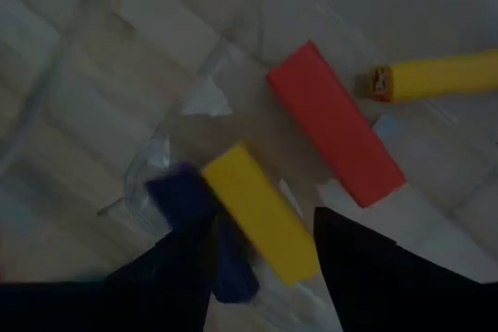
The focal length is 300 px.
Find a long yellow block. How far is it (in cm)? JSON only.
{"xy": [268, 221], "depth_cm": 14.3}
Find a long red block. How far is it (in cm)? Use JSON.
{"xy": [315, 98], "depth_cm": 12.7}
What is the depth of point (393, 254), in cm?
6.9
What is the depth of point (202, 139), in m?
0.153
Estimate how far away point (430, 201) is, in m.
0.151
